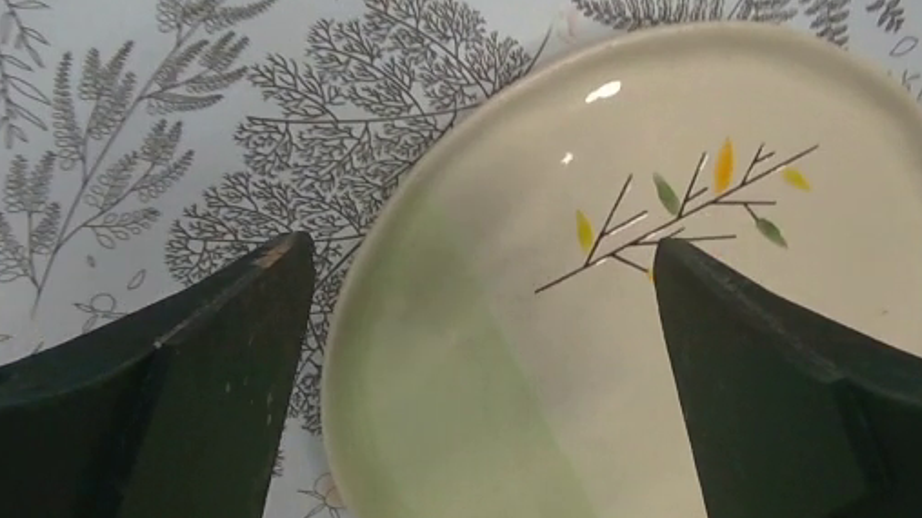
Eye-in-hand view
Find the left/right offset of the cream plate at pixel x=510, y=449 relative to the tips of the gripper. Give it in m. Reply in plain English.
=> Roughly 0.008 meters right.
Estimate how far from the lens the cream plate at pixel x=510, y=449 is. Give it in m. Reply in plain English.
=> I'd say 0.214 meters.
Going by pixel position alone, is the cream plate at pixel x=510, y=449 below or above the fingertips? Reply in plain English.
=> The cream plate at pixel x=510, y=449 appears below the fingertips in the image.
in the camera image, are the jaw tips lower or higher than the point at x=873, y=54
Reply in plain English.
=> In the camera image, the jaw tips appear lower than the point at x=873, y=54.
